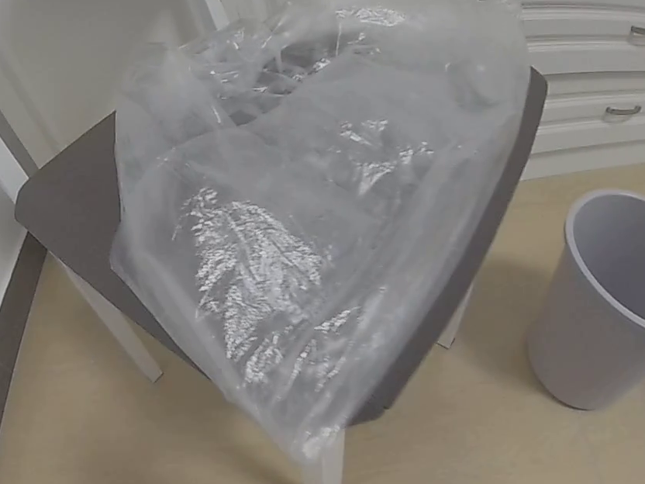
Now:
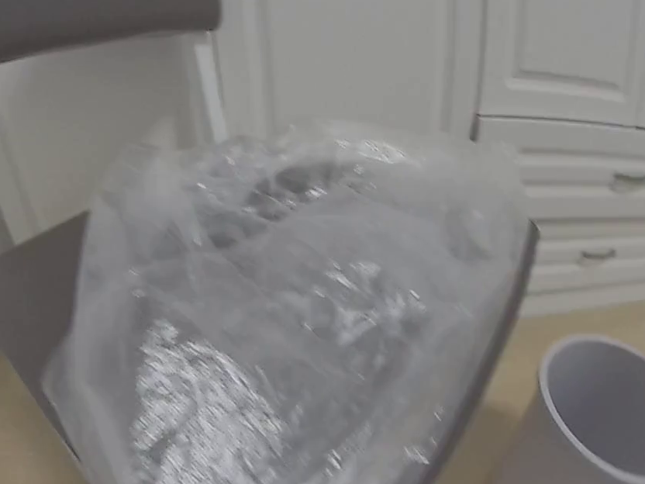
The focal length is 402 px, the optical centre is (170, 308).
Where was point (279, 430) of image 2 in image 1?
[317, 266]
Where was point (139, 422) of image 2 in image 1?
[200, 270]
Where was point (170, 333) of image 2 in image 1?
[213, 196]
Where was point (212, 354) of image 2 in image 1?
[252, 209]
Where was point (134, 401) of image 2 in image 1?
[193, 255]
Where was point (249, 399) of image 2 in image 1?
[288, 242]
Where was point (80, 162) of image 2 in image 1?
[86, 74]
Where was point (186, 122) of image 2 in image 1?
[184, 15]
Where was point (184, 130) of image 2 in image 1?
[184, 24]
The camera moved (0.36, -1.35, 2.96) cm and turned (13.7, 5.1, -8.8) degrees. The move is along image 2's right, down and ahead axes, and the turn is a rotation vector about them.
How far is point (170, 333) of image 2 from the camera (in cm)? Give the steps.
In image 1: (213, 196)
Lens distortion: small
With the camera's turn undone = (213, 196) rotated by (-13.7, -5.1, 8.8) degrees = (185, 300)
Disparity in y = 300 - 333 = -33 px
Pixels from centre = 300 - 308 = -8 px
Depth = (focal length * move down - pixels from centre * move ahead) / disparity = (402 * (-1.35) - (-8) * 2.96) / (-33) = (-542.7 - (-23.68)) / (-33) = -519.02 / (-33) = 15.7 cm
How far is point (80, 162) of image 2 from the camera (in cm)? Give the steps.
In image 1: (86, 74)
Lens distortion: too large to triangulate
Depth ≈ 60.3 cm
